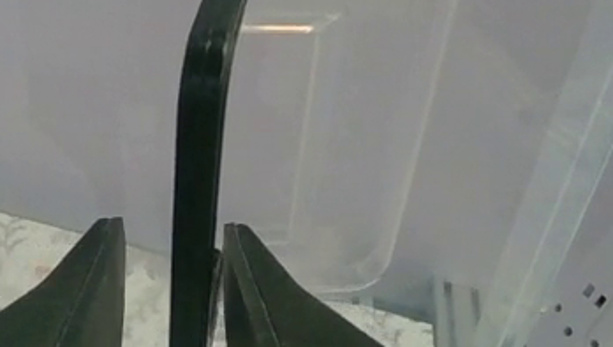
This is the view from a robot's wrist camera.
From where the picture was taken, the surface at <561, 16> is about 0.745 m away.
Measured in 3D, the distance from the surface at <157, 259> to the surface at <460, 337> is 0.321 m.
From the lens, the surface at <460, 337> is about 0.802 m away.
